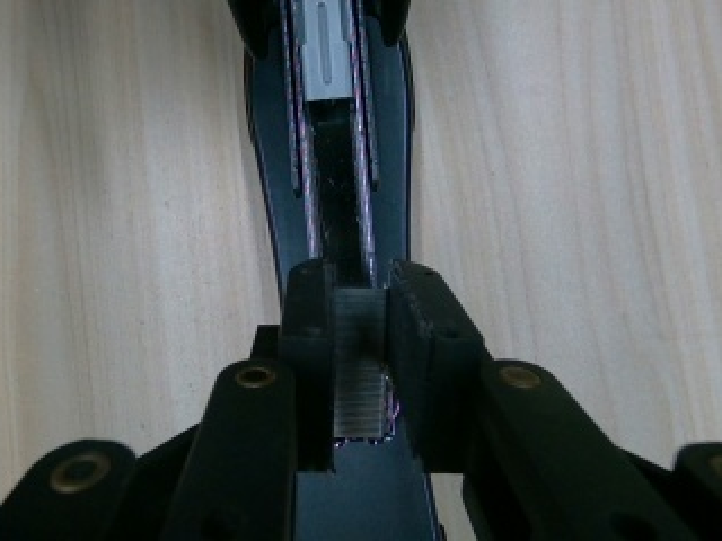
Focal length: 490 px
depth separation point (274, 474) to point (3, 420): 10.5 centimetres
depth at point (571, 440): 6.1 centimetres
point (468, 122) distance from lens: 16.6 centimetres
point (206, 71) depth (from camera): 16.4 centimetres
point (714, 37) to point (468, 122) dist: 8.3 centimetres
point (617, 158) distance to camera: 16.7 centimetres
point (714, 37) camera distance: 16.9 centimetres
